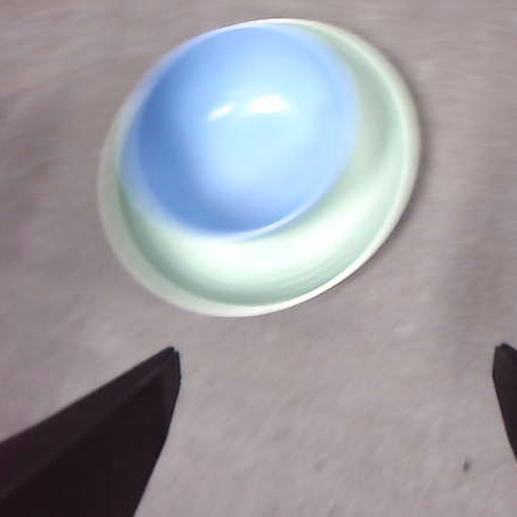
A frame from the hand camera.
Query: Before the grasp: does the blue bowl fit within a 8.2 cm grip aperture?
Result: No.
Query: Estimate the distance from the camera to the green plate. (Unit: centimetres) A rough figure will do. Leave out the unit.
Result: 33
